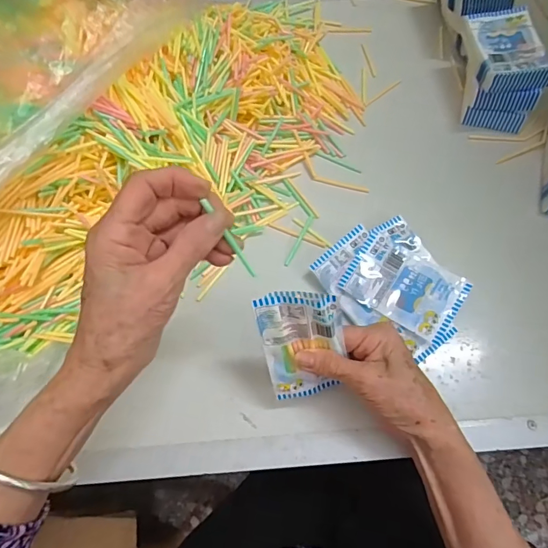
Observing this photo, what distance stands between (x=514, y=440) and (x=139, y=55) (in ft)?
1.737

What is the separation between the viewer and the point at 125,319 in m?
0.230

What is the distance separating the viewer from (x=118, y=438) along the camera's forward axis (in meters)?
0.370

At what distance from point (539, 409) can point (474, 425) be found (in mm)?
59

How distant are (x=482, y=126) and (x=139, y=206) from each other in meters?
0.418

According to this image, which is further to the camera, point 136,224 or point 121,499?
point 121,499

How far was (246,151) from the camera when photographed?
0.462 m

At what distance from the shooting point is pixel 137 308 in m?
0.232

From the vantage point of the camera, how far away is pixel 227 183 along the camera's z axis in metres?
0.456

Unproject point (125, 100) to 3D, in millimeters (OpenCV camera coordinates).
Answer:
(-159, -187, 450)

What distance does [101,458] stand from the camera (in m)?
0.359

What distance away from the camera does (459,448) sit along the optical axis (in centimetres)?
30.0

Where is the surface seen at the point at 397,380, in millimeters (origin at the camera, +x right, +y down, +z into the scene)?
(90, 77, 304)

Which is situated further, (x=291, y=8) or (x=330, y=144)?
(x=291, y=8)

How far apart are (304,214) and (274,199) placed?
38 millimetres

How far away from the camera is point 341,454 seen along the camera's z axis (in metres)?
0.358

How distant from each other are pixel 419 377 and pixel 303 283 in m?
0.152

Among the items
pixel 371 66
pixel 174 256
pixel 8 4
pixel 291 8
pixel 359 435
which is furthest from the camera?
pixel 291 8

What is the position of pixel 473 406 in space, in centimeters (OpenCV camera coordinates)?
(17.4, 11.6, 36.4)

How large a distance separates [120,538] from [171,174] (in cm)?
45.9

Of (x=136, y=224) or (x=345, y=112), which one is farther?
(x=345, y=112)

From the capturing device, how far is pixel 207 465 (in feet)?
1.208

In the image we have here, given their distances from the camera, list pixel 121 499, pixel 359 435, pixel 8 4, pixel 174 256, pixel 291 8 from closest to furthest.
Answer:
pixel 174 256, pixel 359 435, pixel 8 4, pixel 291 8, pixel 121 499
